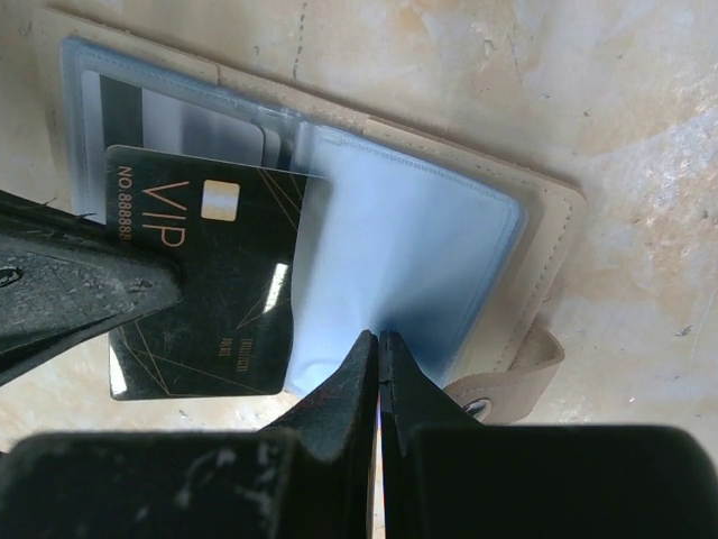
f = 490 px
Q: I'd like the distance from the camera to point (480, 158). Answer in inches. Just the number.
A: 4.7
Q: How far are point (56, 386) and point (254, 426) from each other in inches? Just the number.
A: 4.2
Q: Compute the depth of point (260, 372) in camera coordinates. Answer in inches. Just the number.
A: 6.3
Q: Roughly how far is point (480, 158) from point (307, 341) in the actual scene in inches? Just the number.
A: 3.2
Q: Can you tell how far point (56, 386) is from the camera in inches? Just the number.
A: 9.3
Q: Does point (254, 426) or point (307, 341) sit farther from the camera?
A: point (254, 426)
